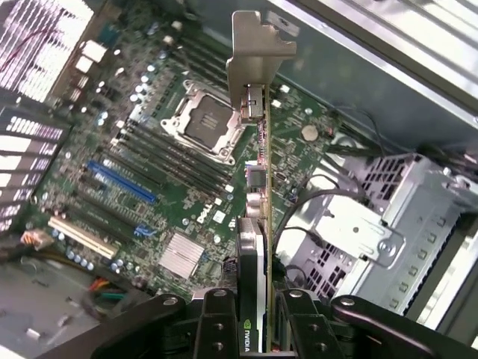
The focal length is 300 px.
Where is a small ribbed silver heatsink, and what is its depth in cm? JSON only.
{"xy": [181, 255], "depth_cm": 35.6}
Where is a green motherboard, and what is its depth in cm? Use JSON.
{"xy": [150, 149], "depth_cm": 35.8}
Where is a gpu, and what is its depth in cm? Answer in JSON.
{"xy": [259, 225], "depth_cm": 14.3}
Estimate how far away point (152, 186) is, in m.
0.361
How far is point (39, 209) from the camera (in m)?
0.359
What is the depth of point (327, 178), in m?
0.378
